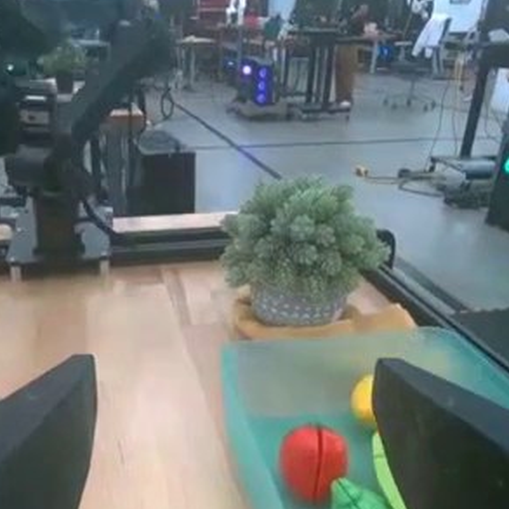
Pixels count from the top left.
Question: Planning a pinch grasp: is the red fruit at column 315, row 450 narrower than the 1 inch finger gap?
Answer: no

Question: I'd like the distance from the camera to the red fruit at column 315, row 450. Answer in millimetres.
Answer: 356 millimetres

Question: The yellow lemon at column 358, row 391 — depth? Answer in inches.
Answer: 16.7 inches

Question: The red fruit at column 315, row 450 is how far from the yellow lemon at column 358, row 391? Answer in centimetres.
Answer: 8.8 centimetres

